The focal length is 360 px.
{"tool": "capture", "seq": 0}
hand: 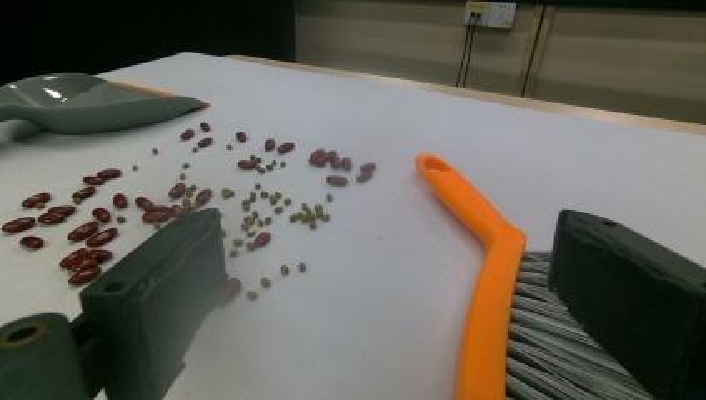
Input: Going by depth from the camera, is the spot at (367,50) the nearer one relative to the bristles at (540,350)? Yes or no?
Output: no
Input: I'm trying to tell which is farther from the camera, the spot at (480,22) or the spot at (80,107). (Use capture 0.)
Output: the spot at (480,22)
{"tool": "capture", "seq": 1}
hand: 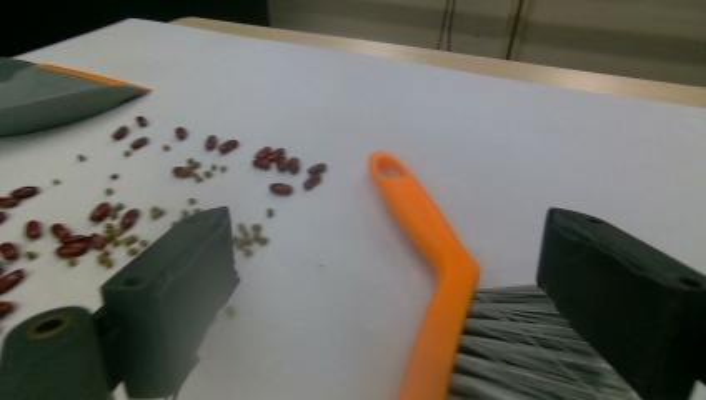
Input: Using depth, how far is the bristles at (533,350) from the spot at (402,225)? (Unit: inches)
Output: 3.6 inches
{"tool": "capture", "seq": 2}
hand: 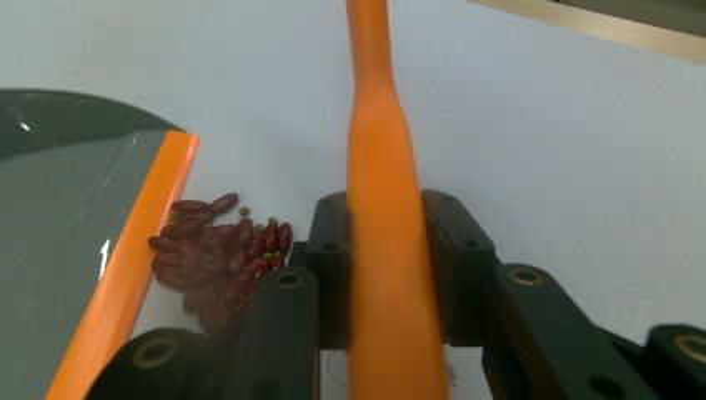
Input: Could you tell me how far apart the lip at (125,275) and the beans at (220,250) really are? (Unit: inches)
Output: 1.6 inches
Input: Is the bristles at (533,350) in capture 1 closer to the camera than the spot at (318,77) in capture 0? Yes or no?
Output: yes
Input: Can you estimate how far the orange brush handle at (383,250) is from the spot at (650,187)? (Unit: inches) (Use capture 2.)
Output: 7.5 inches
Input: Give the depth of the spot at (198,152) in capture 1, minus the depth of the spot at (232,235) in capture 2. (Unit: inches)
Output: 4.2 inches
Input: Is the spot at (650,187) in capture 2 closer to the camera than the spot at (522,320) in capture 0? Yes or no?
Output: no
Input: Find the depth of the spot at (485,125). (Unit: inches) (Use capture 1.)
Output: 11.3 inches
